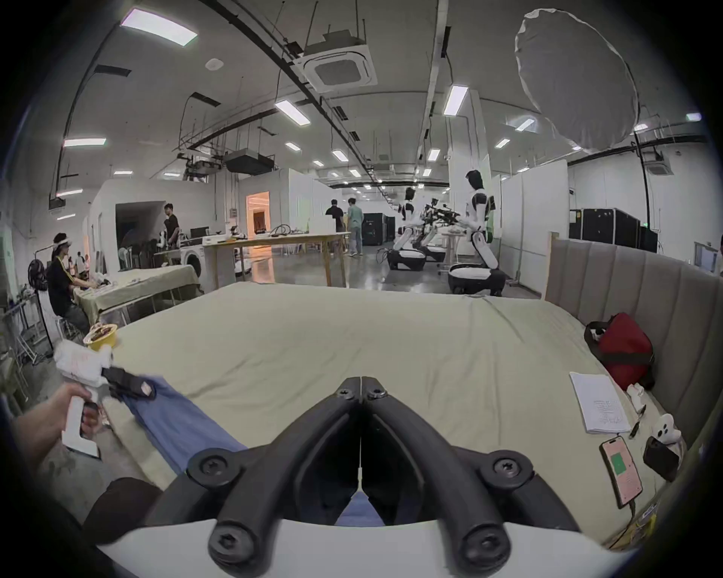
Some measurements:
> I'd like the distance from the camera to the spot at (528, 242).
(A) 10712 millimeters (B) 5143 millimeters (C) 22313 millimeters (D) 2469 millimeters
D
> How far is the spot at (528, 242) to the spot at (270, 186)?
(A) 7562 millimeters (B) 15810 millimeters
A
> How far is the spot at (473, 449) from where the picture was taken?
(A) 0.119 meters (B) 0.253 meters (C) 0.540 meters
B
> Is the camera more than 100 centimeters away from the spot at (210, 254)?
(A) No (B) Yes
B
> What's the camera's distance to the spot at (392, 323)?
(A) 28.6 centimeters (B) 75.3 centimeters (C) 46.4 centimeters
B
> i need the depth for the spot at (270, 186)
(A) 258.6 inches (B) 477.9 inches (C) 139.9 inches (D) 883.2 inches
A
